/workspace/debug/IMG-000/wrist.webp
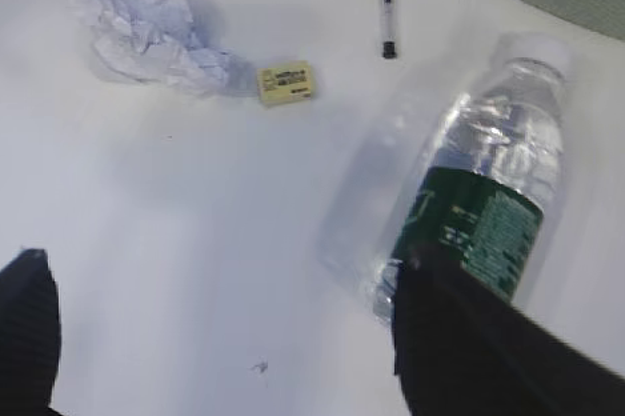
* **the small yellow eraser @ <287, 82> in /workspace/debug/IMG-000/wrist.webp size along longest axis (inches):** 1.4
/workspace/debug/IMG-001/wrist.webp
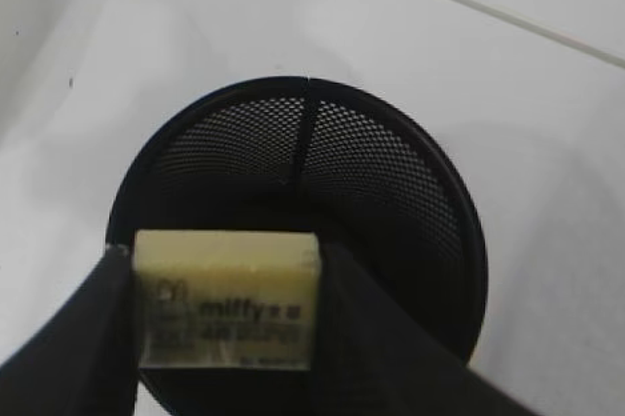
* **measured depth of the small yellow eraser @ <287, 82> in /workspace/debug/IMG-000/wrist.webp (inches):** 15.5
